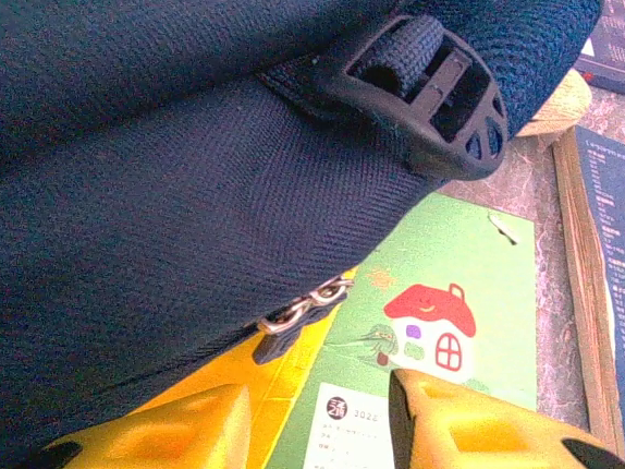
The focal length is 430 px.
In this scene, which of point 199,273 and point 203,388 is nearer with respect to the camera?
point 199,273

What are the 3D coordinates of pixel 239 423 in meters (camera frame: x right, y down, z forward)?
(-0.014, 0.035, 0.080)

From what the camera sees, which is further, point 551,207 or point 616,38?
point 616,38

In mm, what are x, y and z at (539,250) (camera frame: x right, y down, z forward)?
(109, 8, 204)

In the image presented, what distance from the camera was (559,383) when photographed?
0.570ft

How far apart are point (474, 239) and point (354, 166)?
113 mm

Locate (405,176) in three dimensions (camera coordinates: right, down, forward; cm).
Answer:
(1.8, -1.1, 8.3)

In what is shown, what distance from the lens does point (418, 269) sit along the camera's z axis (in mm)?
163

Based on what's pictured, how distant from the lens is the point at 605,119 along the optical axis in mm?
265

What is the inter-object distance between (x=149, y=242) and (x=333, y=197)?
3.1 centimetres

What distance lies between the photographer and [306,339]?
135mm

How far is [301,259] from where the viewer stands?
0.235 ft

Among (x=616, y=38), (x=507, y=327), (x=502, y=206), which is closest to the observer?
(x=507, y=327)

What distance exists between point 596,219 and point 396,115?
0.577 ft

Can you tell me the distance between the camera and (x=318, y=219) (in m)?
0.073

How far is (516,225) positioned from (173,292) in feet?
0.530

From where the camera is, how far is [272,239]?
0.070 metres

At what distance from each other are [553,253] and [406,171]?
0.158 meters

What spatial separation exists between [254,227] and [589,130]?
0.243 metres

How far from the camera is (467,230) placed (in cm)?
17.6

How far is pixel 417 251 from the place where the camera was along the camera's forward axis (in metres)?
0.166

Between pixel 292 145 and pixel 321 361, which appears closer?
pixel 292 145

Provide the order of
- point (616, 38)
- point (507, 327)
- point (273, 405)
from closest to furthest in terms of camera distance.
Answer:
point (273, 405)
point (507, 327)
point (616, 38)
